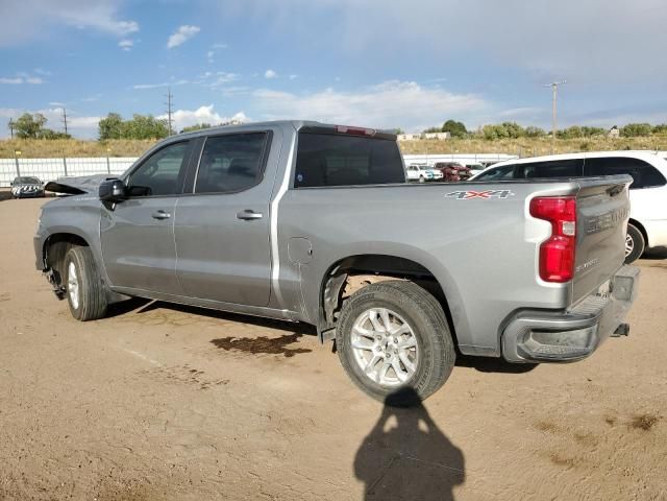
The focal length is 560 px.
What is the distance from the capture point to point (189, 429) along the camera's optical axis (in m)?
3.53

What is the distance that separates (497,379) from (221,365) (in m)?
2.19

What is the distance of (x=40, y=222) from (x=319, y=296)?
383 cm

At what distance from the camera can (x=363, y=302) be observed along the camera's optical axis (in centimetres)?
388

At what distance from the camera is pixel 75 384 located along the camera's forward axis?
4.28 meters

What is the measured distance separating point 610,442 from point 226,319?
12.7 feet

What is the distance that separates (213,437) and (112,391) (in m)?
1.14

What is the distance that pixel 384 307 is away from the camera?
3.77 metres

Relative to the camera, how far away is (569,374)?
4316mm

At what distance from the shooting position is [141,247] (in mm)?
5215

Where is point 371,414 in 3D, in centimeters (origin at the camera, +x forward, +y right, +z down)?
(370, 25, 108)

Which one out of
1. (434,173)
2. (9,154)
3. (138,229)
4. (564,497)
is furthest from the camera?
(9,154)

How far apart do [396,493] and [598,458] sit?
117 centimetres

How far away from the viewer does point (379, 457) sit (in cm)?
317

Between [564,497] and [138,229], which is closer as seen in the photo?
[564,497]

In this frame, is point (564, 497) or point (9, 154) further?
point (9, 154)

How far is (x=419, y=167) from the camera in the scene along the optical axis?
132 ft

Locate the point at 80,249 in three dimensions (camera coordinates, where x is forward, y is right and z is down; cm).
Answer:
(590, -264, -1)

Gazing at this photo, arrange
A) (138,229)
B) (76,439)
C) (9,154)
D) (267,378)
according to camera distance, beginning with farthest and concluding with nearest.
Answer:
(9,154)
(138,229)
(267,378)
(76,439)

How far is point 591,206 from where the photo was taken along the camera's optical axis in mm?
3391

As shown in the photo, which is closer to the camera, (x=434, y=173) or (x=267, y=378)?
(x=267, y=378)

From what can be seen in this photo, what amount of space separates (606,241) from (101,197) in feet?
13.9

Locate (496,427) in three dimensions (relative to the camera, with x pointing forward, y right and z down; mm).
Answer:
(3488, 1009, 1093)
